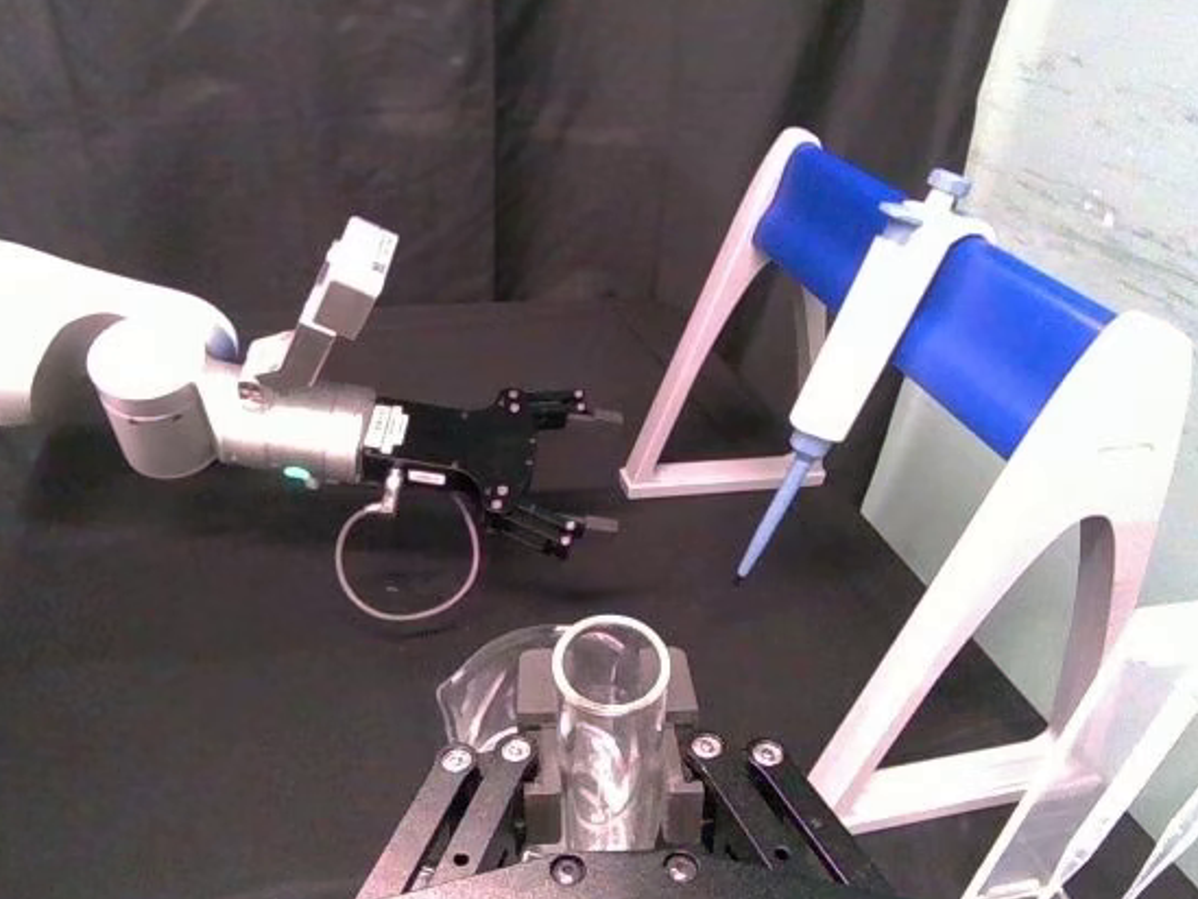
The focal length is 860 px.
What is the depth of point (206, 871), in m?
0.39
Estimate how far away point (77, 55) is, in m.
0.74
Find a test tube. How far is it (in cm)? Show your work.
Pixel: (629, 808)
Edges: (559, 733), (662, 733)
Apparent size = 662 − 559 = 103 px
Real size ≈ 1.9 cm
Distance = focal length × real size ÷ apparent size = 860 × 1.9 ÷ 103 = 15.9 cm
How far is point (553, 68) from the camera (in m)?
0.84
